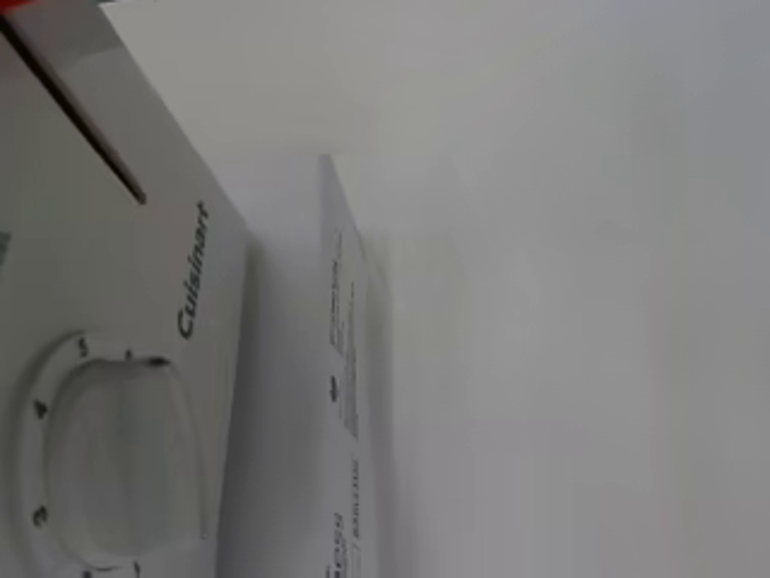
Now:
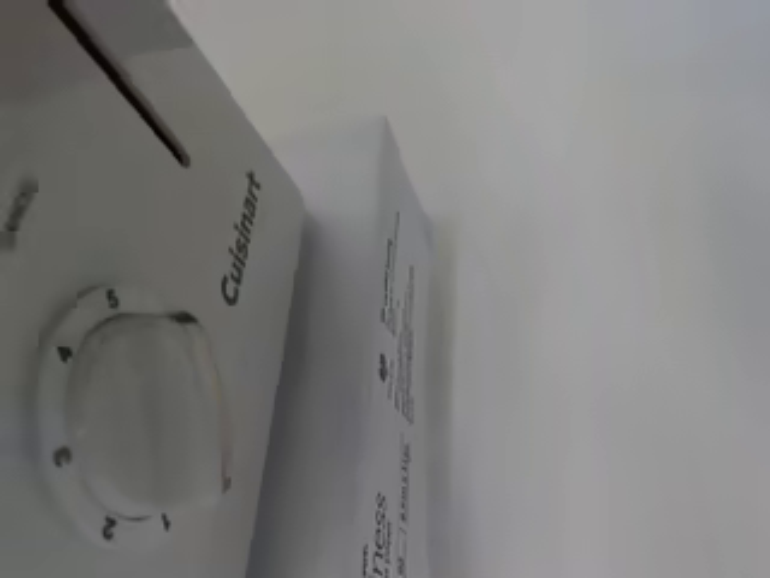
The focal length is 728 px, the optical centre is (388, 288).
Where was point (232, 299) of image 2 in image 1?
[187, 333]
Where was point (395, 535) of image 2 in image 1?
[350, 552]
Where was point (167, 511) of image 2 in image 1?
[139, 558]
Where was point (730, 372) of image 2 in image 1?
[650, 380]
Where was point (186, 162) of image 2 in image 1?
[143, 200]
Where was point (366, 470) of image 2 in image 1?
[323, 494]
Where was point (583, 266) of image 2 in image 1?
[514, 280]
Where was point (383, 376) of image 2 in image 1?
[334, 397]
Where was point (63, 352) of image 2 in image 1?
[39, 409]
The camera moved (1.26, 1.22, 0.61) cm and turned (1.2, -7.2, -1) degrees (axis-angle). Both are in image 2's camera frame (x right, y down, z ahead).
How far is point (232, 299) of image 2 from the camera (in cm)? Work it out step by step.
Same point in image 1: (187, 333)
Lens distortion: small
Without the rotation = (187, 333) rotated by (-1.2, 7.2, 1) degrees = (282, 344)
Disparity in x = 282 - 232 = 50 px
Pixels from centre = 282 - 388 = -106 px
Depth = (focal length * move right - pixels from centre * move ahead) / disparity = (728 * 1.26 - (-106) * 0.61) / 50 = (917.28 - (-64.66)) / 50 = 981.94 / 50 = 19.6 cm
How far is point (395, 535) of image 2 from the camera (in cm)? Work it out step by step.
Same point in image 1: (350, 552)
Lens distortion: small
Without the rotation = (350, 552) rotated by (-1.2, 7.2, 1) degrees = (437, 570)
Disparity in x = 437 - 395 = 42 px
Pixels from centre = 437 - 388 = 49 px
Depth = (focal length * move right - pixels from centre * move ahead) / disparity = (728 * 1.26 - 49 * 0.61) / 42 = (917.28 - 29.89) / 42 = 887.39 / 42 = 21.1 cm
